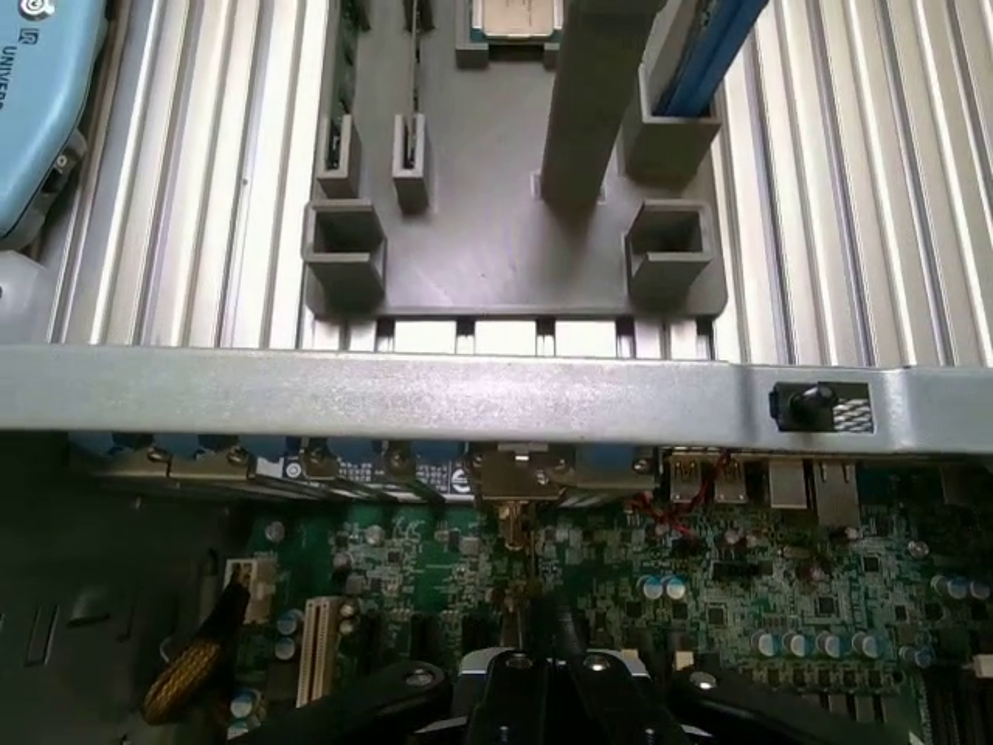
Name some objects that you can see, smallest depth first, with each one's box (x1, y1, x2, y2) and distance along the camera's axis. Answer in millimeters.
1. blue plastic part: [154, 435, 202, 459], 143 mm
2. blue plastic part: [68, 431, 119, 458], 144 mm
3. blue plastic part: [239, 436, 299, 463], 144 mm
4. blue plastic part: [327, 438, 379, 463], 144 mm
5. blue plastic part: [411, 441, 465, 464], 145 mm
6. blue plastic part: [576, 444, 635, 472], 148 mm
7. green circuit board: [250, 470, 993, 742], 250 mm
8. blue plastic part: [655, 0, 768, 118], 274 mm
9. gray plastic tool holder: [303, 0, 728, 318], 313 mm
10. gray plastic tool holder: [442, 0, 560, 70], 330 mm

